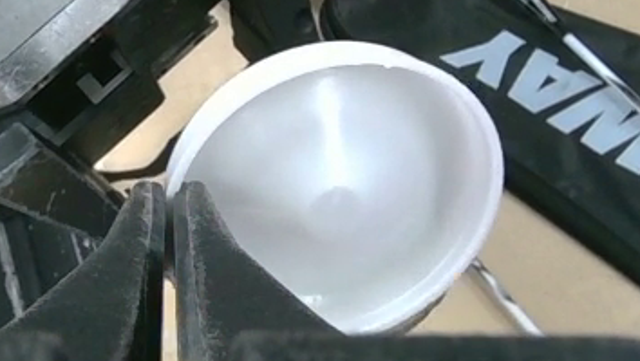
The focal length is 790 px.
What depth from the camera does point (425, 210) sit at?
0.165 metres

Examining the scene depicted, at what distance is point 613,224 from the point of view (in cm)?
56.0

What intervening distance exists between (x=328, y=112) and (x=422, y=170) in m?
0.023

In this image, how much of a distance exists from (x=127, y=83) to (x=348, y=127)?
124mm

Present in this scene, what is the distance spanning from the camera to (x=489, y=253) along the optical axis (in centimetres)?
56.0

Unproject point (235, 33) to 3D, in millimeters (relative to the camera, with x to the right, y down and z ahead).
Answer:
(-30, -53, 278)

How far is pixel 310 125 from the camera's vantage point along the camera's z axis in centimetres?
15.3

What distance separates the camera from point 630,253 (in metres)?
0.555

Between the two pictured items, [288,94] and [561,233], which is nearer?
[288,94]

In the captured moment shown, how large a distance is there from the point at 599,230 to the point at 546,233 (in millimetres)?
32

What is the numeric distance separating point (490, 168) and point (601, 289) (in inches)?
16.75

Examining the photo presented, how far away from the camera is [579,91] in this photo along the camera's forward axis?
0.583 m

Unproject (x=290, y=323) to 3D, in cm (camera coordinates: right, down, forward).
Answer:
(-0.3, 1.5, 8.3)

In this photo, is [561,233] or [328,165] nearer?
[328,165]

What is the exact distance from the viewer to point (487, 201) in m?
0.164

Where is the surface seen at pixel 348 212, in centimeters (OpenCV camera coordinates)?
(0.5, 0.6, 16.2)

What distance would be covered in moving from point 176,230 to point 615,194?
19.52 inches

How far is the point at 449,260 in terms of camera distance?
0.171 meters

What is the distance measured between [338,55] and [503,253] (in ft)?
1.430

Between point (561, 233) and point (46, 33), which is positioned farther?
point (561, 233)

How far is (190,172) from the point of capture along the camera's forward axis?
151 mm
